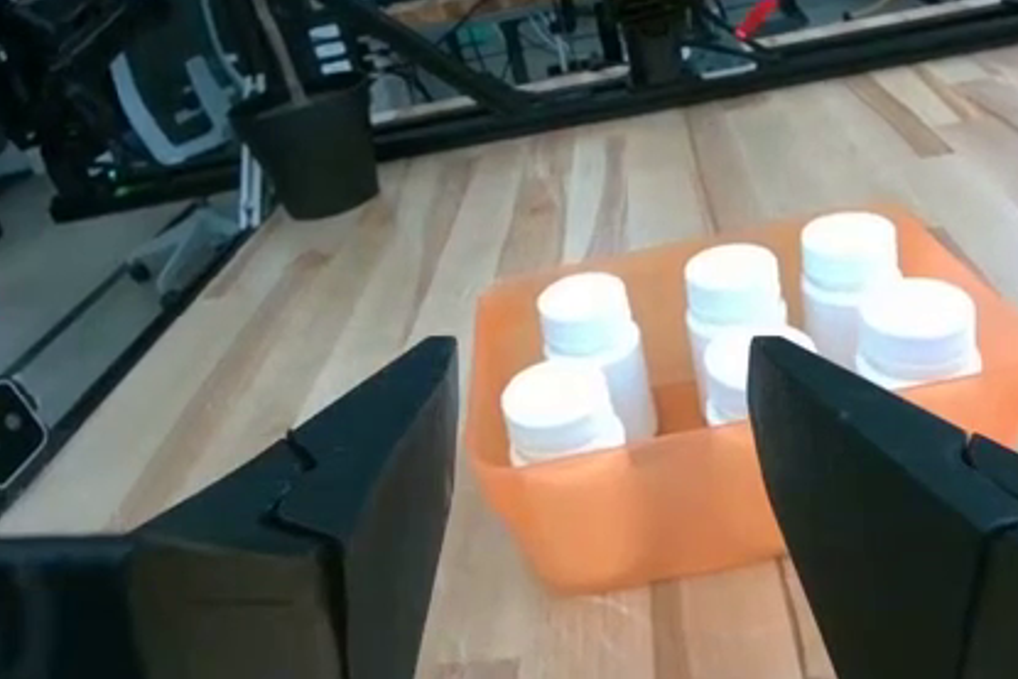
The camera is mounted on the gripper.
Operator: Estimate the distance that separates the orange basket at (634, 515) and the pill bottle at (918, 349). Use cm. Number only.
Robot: 10.5
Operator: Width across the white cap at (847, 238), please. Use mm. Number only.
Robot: 31
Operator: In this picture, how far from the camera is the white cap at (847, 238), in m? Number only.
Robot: 0.279
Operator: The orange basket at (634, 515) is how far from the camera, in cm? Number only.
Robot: 25.4
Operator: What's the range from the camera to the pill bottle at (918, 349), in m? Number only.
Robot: 0.254
